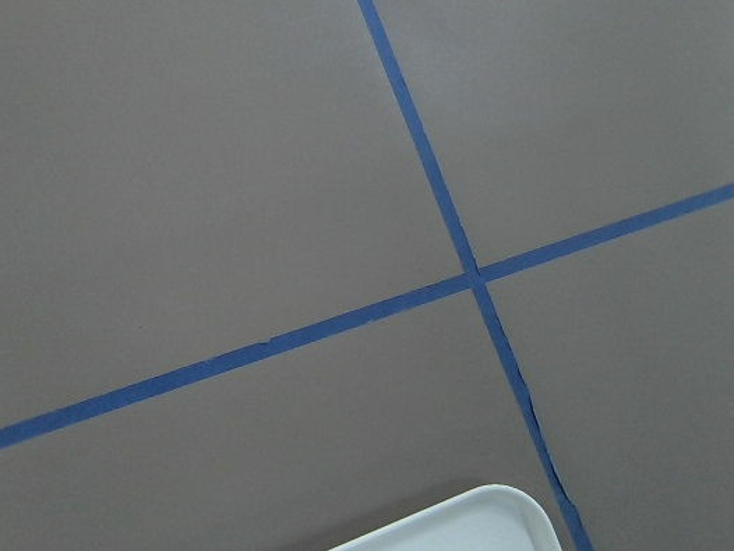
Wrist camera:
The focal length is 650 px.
Compare the depth of the point at (x=242, y=387) and the point at (x=627, y=81). Which is farther? Reply in plain English. The point at (x=627, y=81) sits farther back.
depth from camera for the point at (x=417, y=244)
Reply in plain English. I'd estimate 40.0 centimetres.
Distance from camera to the point at (x=610, y=334): does it exceed 90 centimetres? (Y/N) N
So which is further, the point at (x=285, y=405) or the point at (x=593, y=57)? Reply in plain English. The point at (x=593, y=57) is further away.
